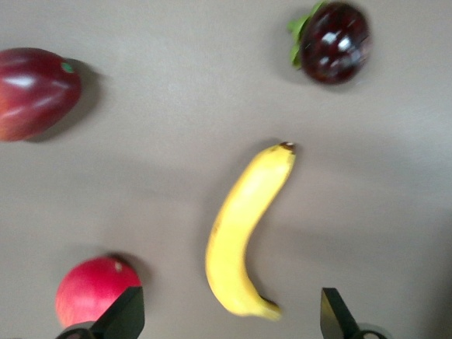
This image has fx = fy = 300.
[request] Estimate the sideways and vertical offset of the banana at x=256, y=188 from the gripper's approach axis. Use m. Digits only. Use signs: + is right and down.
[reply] [0.02, -0.05]
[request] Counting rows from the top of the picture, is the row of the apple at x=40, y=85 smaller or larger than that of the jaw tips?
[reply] smaller
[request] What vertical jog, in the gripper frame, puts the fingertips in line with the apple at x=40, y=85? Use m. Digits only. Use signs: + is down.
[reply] -0.14
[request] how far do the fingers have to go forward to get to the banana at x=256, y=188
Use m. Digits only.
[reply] 0.11
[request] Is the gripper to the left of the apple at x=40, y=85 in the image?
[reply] no
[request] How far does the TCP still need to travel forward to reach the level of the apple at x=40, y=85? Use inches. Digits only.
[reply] 4
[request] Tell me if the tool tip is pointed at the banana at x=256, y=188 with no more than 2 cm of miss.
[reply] no
